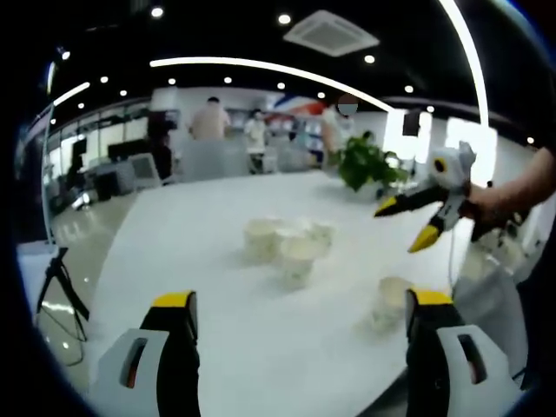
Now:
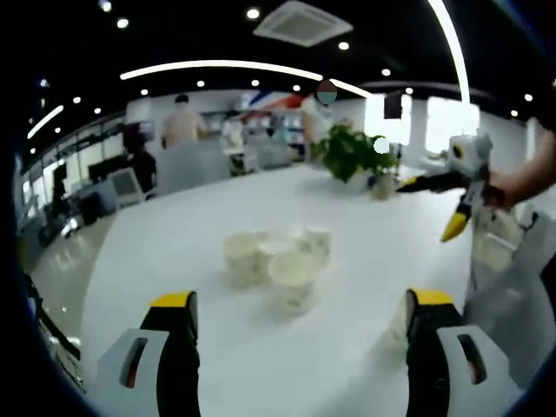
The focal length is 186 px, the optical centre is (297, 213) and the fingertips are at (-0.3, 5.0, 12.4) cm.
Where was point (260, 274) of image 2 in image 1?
[272, 252]
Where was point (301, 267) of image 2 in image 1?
[307, 249]
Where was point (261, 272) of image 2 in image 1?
[273, 250]
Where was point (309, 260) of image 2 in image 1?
[314, 246]
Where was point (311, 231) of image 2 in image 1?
[318, 225]
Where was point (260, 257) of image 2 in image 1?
[275, 237]
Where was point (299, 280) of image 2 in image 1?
[304, 255]
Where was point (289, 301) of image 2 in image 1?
[294, 274]
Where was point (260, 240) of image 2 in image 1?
[276, 225]
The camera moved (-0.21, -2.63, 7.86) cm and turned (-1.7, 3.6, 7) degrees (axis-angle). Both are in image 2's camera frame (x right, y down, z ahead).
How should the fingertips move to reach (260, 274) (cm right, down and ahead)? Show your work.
Same point in image 1: (272, 252)
Lens distortion: too large to triangulate
Depth by eye ≈ 31.5 cm
Right of the camera ≈ -6.7 cm
Down from the camera ≈ 11.0 cm
From the fingertips = (right, down, depth) − fingertips = (-6.7, 11.0, 31.5) − (-0.3, 5.0, 12.4) = (-6.4, 6.0, 19.1) cm
Would the fingertips close on that exact spot? no
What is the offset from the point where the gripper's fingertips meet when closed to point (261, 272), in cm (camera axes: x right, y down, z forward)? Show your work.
Same point in image 1: (273, 250)
Lens distortion: small
With the camera's turn undone = (273, 250) rotated by (1.7, -3.6, -7) degrees = (266, 248)
Shift in y = 248 − 272 = -24 px
Pixels from centre = 248 − 213 = 35 px
Depth = (focal length × move down − pixels from centre × move ahead) / shift = (186 × (-2.63) − 35 × 7.86) / (-24) = (-489.18 − 275.1) / (-24) = -764.28 / (-24) = 31.8 cm
Right of the camera ≈ -6.6 cm
Down from the camera ≈ 10.6 cm
From the fingertips = (right, down, depth) − fingertips = (-6.6, 10.6, 31.8) − (-0.3, 5.0, 12.4) = (-6.3, 5.6, 19.4) cm
Would the fingertips close on that exact spot? no
